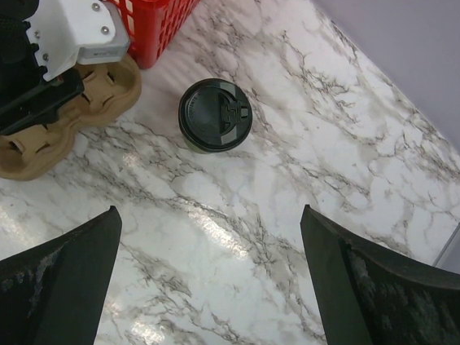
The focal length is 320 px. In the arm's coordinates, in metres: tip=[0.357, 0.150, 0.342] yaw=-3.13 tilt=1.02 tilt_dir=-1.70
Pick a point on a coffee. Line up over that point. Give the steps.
Coffee: pixel (213, 116)
Where the gripper would land: (170, 217)
Offset right in the picture: about 0.043 m
Offset up in the picture: about 0.117 m
Picture right, in the arm's axes = (cos(yaw), sin(yaw)) = (cos(-3.13), sin(-3.13)) = (-1.000, -0.012)
Picture up, in the arm's axes = (-sin(yaw), cos(yaw)) = (0.012, -1.000)
Move = offset right * picture right + offset up * picture up = 0.043 * (-1.000, -0.012) + 0.117 * (0.012, -1.000) = (-0.042, -0.118) m
New position = tip + move = (0.357, 0.150) + (-0.042, -0.118) = (0.315, 0.032) m
Distance to move = sqrt((-0.042)^2 + (-0.118)^2) = 0.125 m
Already lined up (within 0.02 m)? 0.125 >= 0.02, so no
